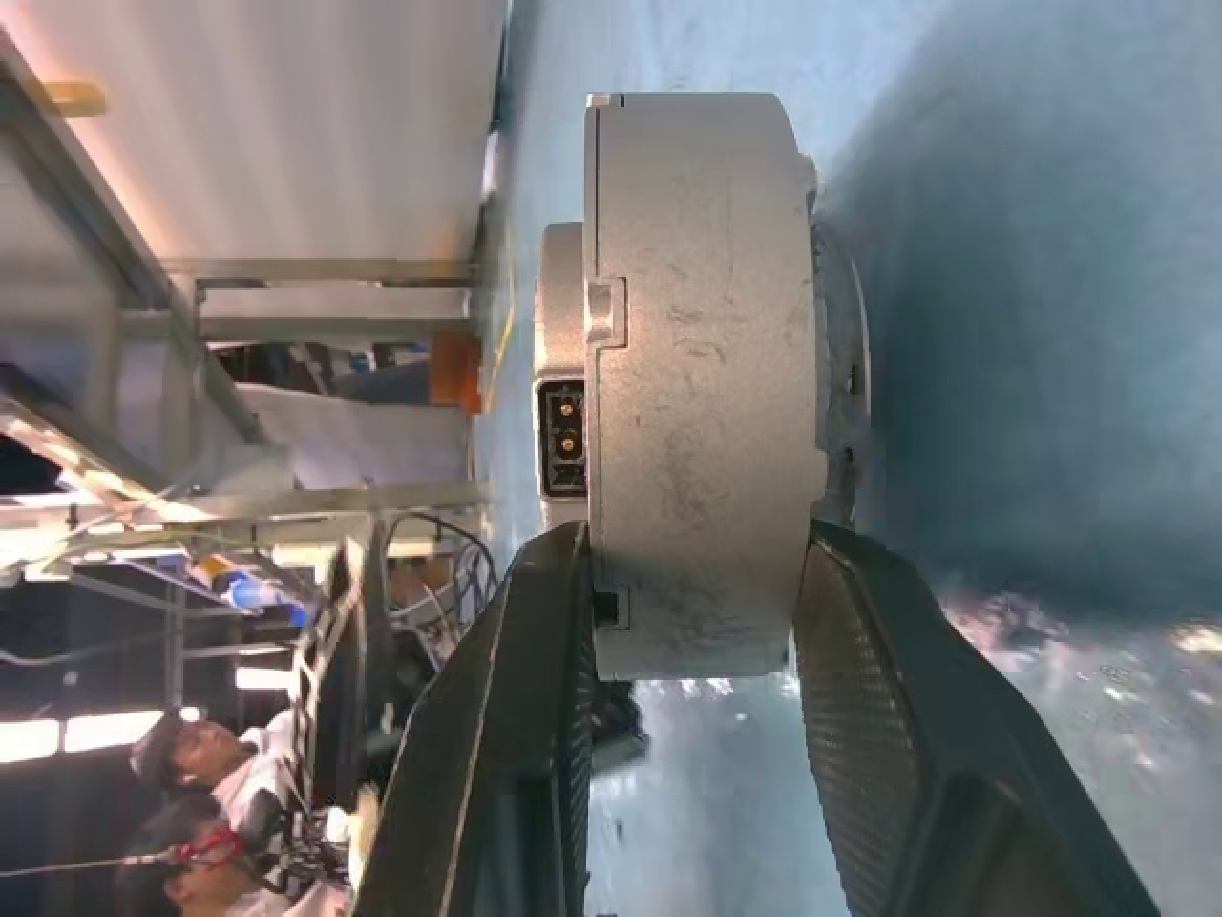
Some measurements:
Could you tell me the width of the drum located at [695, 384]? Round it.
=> About 0.05m
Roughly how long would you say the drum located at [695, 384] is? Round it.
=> About 0.08m
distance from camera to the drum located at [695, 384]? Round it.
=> About 0.08m
